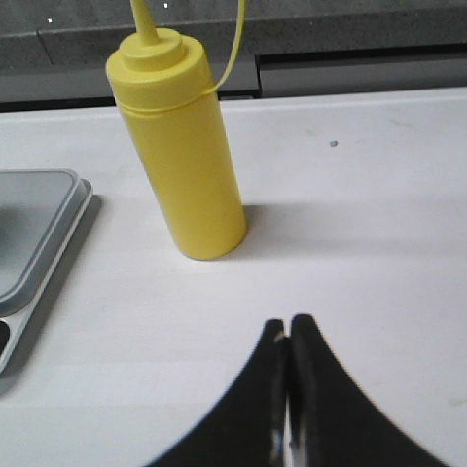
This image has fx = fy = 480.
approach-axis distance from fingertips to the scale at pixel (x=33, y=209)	28.1 cm
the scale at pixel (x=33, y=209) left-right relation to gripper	left
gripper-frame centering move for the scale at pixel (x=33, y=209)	21.8 cm left, then 6.0 cm down
